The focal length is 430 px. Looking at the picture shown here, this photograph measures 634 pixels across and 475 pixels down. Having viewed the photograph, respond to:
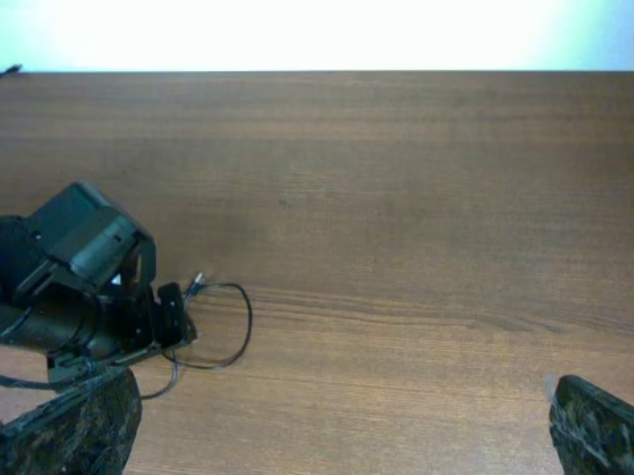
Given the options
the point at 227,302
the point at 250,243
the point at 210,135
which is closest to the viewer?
the point at 227,302

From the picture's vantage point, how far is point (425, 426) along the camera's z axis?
16.88 inches

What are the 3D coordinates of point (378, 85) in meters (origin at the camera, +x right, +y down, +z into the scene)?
(0.098, -0.241, 0.671)

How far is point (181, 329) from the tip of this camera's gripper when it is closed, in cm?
34.3

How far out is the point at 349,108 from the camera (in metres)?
0.65

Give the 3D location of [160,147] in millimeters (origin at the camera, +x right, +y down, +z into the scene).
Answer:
(-233, -136, 661)

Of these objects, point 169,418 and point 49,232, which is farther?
point 169,418

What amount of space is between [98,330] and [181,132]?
1.276ft

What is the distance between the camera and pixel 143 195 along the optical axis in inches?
24.38

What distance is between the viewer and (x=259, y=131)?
652 mm

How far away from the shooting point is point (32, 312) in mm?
310

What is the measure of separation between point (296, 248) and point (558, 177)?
35.9 centimetres

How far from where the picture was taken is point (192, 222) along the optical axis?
58.7cm

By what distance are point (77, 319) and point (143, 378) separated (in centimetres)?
17.6

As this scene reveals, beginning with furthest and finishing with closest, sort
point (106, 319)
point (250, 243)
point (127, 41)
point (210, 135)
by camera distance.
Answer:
point (127, 41)
point (210, 135)
point (250, 243)
point (106, 319)

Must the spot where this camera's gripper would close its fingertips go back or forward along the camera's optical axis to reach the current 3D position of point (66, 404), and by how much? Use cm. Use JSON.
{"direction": "back", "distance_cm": 1.8}

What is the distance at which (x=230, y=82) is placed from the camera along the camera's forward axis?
2.337 feet

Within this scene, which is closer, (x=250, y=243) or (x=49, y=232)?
(x=49, y=232)

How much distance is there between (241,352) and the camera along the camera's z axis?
0.49 meters

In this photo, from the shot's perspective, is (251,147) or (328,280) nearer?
(328,280)

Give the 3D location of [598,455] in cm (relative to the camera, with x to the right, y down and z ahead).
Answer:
(5.2, 4.1, 7.5)

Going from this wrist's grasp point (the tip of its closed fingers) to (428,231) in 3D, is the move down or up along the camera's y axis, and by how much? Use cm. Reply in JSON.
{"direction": "up", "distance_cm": 4.2}

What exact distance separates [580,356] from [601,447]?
0.44m

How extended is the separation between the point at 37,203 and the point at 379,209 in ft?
1.60

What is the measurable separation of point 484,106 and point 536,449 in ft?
1.52

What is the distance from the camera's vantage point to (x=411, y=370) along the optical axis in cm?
45.7

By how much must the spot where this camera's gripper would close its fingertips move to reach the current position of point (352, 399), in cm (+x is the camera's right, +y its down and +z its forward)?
(3.1, 13.6, 35.7)
